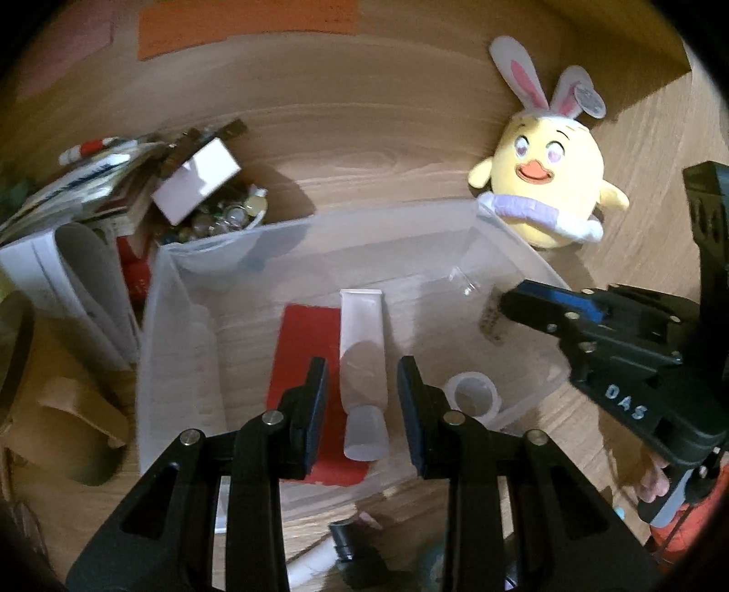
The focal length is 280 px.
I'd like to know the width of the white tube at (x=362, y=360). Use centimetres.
3
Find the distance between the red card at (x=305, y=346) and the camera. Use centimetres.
18
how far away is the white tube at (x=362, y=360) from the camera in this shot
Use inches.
7
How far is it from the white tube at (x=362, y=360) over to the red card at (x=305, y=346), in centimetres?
4
